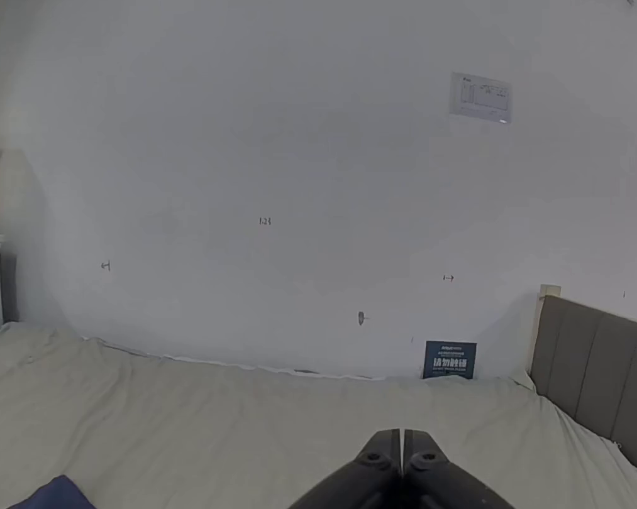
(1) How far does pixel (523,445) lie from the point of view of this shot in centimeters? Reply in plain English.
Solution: That's 58.5 centimetres.
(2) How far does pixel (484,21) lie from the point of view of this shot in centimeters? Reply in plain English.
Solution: That's 105.6 centimetres.
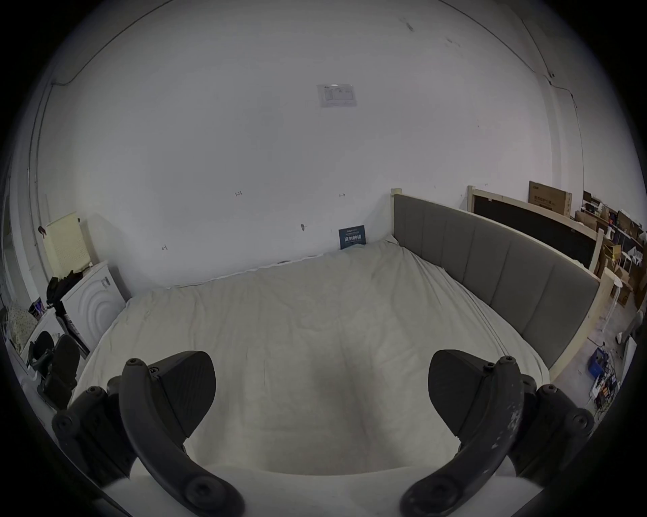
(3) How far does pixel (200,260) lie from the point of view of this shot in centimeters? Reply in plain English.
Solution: That's 110.7 centimetres.
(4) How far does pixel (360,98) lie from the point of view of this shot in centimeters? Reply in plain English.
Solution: That's 89.9 centimetres.
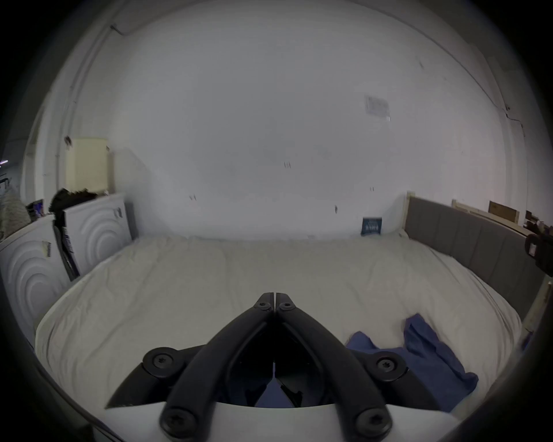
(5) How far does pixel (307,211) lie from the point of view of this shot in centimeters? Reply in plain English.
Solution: That's 106.8 centimetres.
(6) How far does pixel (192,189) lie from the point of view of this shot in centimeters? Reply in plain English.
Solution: That's 101.4 centimetres.
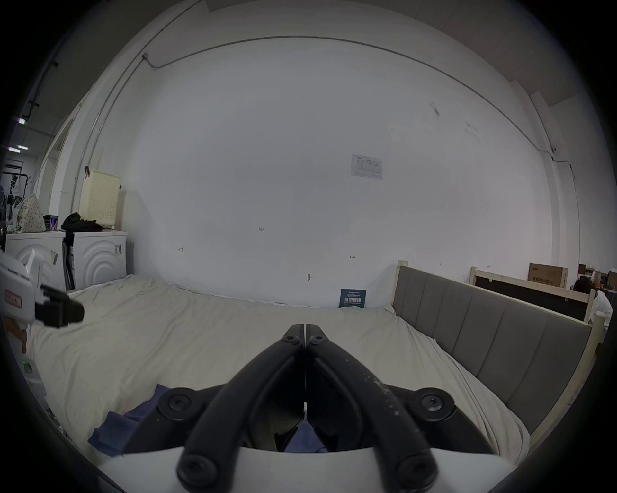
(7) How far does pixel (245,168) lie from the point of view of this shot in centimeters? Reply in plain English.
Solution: That's 114.4 centimetres.
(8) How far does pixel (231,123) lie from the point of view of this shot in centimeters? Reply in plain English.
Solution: That's 112.0 centimetres.
